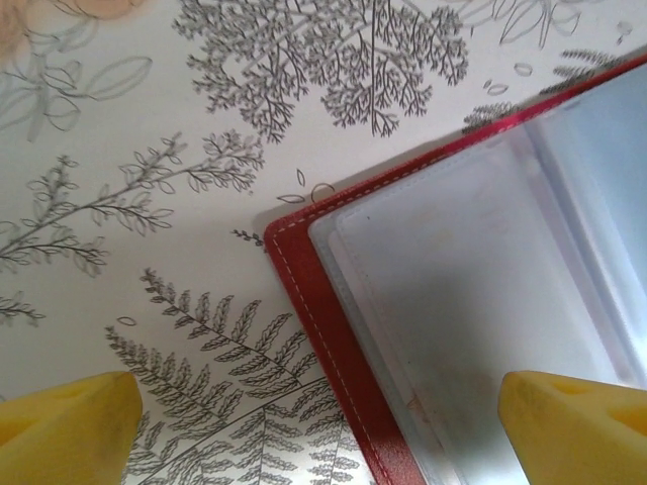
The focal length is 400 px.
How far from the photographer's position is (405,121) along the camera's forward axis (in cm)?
11.7

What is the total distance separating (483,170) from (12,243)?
0.139m

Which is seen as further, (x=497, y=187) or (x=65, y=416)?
(x=497, y=187)

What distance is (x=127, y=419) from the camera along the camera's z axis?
85 mm

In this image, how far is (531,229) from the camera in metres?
0.118

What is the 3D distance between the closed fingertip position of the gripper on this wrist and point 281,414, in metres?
0.032

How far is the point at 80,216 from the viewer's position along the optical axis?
113 millimetres

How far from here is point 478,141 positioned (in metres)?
0.118

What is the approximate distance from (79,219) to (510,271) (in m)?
0.127

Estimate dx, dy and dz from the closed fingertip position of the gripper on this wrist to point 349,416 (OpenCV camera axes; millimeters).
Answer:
(5, 17, 23)

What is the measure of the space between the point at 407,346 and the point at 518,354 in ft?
0.111

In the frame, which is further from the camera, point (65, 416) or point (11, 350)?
point (11, 350)

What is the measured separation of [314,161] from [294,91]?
2.1 cm

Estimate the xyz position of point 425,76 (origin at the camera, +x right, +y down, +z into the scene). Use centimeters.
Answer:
(2.9, -5.0, 11.7)

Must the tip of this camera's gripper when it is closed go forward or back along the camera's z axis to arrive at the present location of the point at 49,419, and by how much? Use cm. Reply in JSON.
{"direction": "back", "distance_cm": 3.1}

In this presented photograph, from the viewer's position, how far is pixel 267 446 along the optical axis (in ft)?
0.383

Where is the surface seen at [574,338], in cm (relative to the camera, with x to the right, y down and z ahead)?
(7.5, 2.9, 11.9)

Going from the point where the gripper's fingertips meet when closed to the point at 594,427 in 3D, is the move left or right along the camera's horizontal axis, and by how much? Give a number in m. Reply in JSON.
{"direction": "right", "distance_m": 0.045}

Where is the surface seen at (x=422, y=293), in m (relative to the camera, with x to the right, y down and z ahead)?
(0.028, 0.015, 0.115)

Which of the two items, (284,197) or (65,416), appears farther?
(284,197)

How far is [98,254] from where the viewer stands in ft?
0.371

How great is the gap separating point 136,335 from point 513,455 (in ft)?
0.385

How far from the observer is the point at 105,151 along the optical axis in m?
0.113

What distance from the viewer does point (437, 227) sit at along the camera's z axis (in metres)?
0.115
